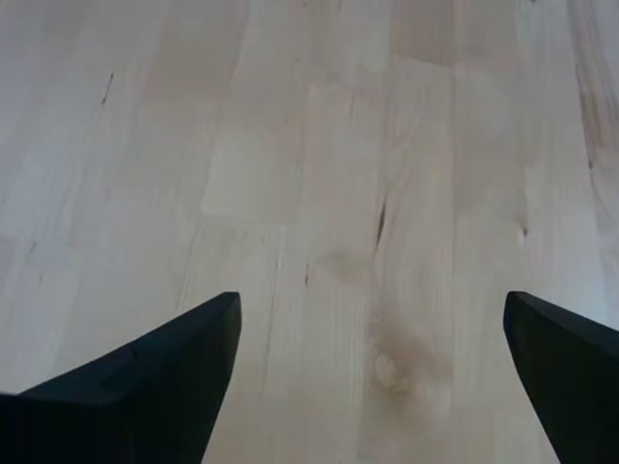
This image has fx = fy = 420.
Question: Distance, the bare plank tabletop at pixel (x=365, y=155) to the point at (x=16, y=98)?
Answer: ~19.4 cm

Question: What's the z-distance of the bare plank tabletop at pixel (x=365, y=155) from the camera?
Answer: ~24.6 cm

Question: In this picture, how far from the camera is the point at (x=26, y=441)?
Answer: ~4.4 cm

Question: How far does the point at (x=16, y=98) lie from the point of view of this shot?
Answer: ~23.3 cm

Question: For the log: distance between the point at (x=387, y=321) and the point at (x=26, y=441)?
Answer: ~18.5 cm

